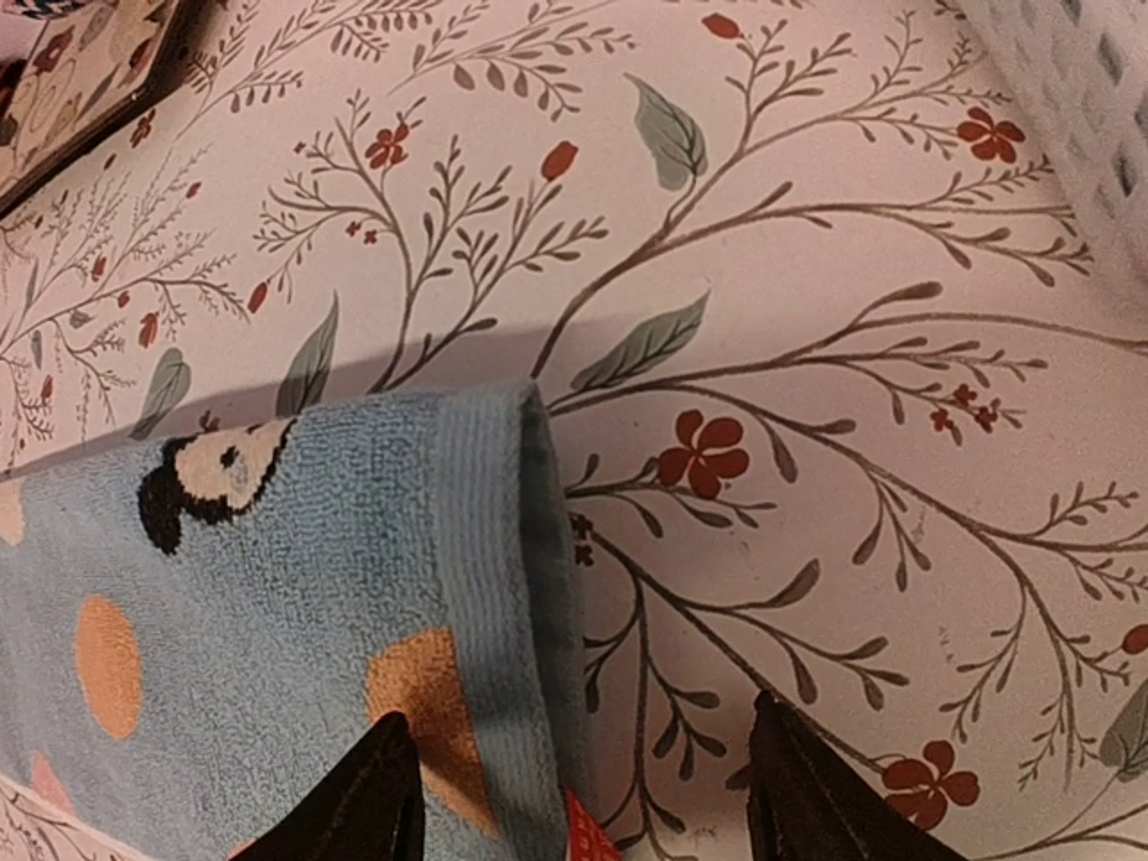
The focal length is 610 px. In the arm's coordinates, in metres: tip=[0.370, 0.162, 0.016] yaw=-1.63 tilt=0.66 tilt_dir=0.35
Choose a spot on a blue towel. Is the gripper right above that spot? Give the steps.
Blue towel: pixel (221, 600)
Spot straight below the gripper: (596, 727)
Error right in the image ≈ -0.077 m
Error up in the image ≈ 0.019 m
Image right, in the arm's axes = (cos(yaw), sin(yaw)) = (cos(-1.63), sin(-1.63)) = (-0.059, -0.998)
Image up, in the arm's axes = (-sin(yaw), cos(yaw)) = (0.998, -0.059)
Move = error right · image right + error up · image up = -0.077 · (-0.059, -0.998) + 0.019 · (0.998, -0.059) = (0.024, 0.076) m
Target = tip + move = (0.370, 0.162) + (0.024, 0.076) = (0.394, 0.238) m
Length of the move = √(0.024² + 0.076²) = 0.080 m
Lined up (within 0.02 m)? 0.080 ≥ 0.02, so no
